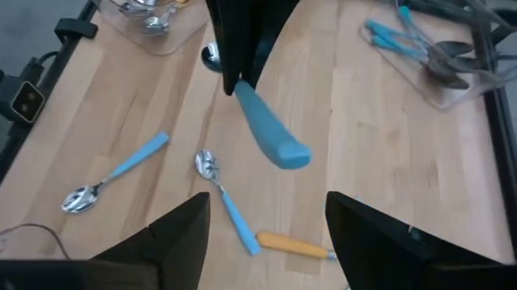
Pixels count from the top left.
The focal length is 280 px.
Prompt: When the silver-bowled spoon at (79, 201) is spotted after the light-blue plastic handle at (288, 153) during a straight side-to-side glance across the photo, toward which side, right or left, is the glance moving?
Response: left

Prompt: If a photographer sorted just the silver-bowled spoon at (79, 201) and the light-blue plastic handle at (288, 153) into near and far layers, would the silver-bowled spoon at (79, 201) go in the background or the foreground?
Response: the background

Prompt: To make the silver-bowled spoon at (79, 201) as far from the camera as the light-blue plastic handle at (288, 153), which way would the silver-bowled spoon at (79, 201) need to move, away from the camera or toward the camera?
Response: toward the camera

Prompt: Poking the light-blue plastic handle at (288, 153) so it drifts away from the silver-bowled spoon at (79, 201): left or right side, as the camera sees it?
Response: left

